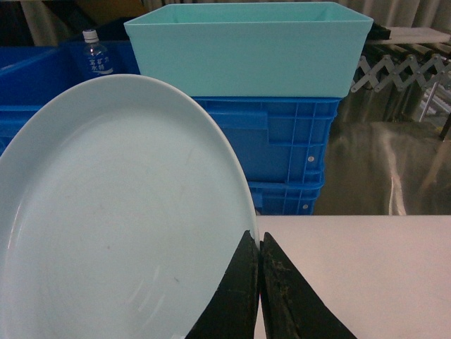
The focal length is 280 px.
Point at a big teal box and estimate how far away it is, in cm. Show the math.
Position in the image: (262, 49)
Endpoints: (133, 48), (361, 50)
Apparent size = √((361 − 133)² + (50 − 48)²) = 228 px
True size ≈ 30.3 cm
Depth = focal length × true size / apparent size = 280 × 30.3 / 228 = 37.2 cm
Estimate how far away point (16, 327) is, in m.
0.144
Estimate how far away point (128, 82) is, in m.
0.136
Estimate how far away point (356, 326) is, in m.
0.354
